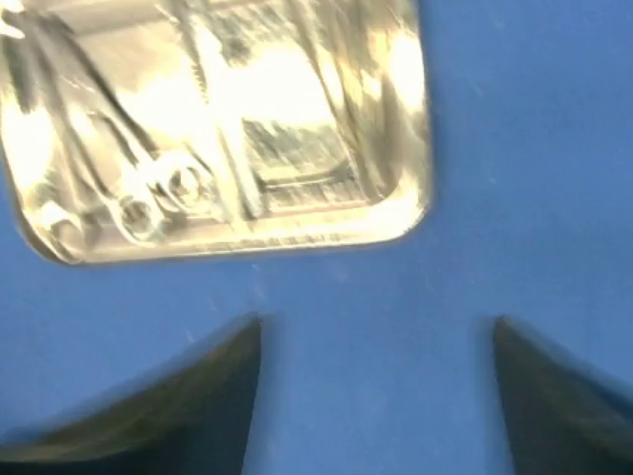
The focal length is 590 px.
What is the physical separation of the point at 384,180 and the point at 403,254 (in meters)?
0.039

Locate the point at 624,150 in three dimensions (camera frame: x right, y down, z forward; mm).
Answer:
(140, -40, 252)

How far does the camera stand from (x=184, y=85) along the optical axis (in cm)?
31.6

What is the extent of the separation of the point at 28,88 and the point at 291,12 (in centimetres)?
16.1

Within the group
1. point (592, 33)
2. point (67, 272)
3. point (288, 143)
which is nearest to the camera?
point (592, 33)

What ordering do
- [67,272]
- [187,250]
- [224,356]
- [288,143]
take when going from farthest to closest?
[67,272] > [187,250] > [288,143] > [224,356]

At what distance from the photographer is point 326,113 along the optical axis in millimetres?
293

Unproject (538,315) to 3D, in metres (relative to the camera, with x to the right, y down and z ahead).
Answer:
(0.111, 0.039, 0.281)

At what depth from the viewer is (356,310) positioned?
1.024ft

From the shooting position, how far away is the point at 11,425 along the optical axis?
1.372 ft

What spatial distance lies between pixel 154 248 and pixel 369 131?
0.468ft

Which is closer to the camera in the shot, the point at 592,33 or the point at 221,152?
the point at 592,33

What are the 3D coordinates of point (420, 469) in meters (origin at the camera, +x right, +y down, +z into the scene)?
(0.058, 0.131, 0.320)

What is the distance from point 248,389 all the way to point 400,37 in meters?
0.199

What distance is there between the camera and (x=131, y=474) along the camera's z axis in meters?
0.071

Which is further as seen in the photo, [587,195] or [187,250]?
[187,250]

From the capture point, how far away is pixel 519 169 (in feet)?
0.880

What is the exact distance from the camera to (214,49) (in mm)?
306

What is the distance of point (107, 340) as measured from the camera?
0.373 m

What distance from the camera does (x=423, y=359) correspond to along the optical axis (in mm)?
306

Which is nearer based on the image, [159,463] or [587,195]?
[159,463]

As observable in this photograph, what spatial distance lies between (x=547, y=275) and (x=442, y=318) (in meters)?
0.058

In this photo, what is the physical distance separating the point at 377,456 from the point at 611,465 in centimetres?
28.0
